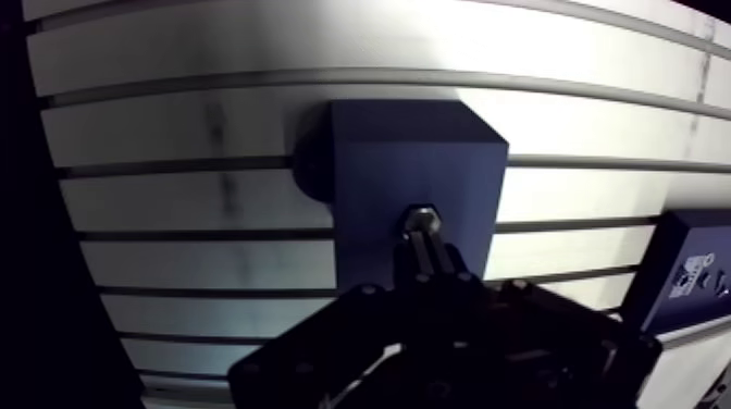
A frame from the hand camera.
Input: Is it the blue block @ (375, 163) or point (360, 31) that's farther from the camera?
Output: Point (360, 31).
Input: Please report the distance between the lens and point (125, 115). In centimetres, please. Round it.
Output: About 22 cm.
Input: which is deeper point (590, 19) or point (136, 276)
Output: Point (136, 276).
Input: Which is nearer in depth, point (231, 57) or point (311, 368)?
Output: Point (311, 368).
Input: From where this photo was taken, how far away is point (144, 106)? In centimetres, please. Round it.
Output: About 22 cm.
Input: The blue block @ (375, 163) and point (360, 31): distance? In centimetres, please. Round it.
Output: About 8 cm.
